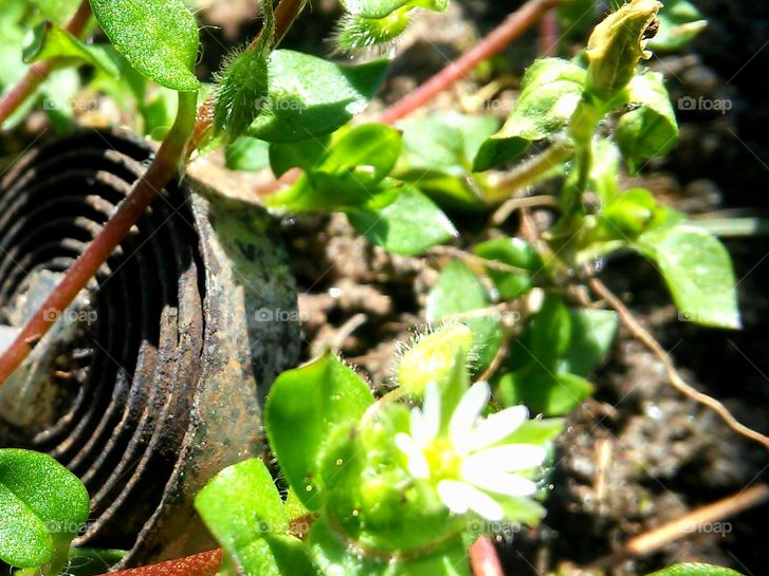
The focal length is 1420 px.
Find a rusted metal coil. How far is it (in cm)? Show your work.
Position in the image: (128, 337)
Endpoints: (74, 137), (188, 550)
Span in pixels = sqrt((188 - 74)^2 + (550 - 137)^2) = 428 px
Physical span: about 2.9 cm
Distance from the camera = focal length * physical span / span in pixels = 1420 * 2.9 / 428 = 9.6 cm
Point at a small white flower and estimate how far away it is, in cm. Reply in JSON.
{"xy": [470, 452], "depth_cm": 7.3}
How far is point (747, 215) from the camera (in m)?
0.112
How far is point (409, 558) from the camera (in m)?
0.076
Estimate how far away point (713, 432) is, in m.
0.108
